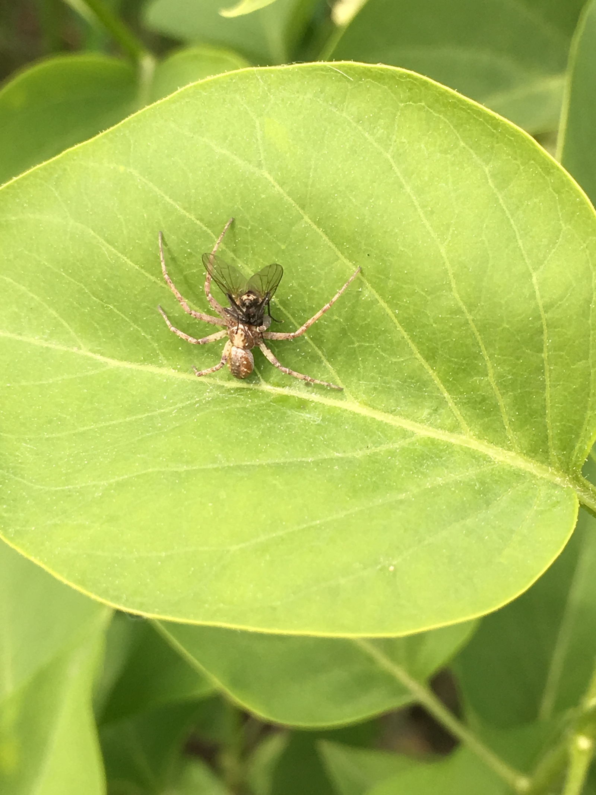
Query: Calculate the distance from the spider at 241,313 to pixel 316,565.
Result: 3.2 cm
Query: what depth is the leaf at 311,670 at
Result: 10.3 cm
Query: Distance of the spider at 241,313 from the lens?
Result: 9.5 cm
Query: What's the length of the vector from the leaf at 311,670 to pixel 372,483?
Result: 3.5 cm
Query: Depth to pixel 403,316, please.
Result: 7.8 cm
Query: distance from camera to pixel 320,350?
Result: 8.2 cm
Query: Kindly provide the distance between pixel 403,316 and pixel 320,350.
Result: 0.8 cm
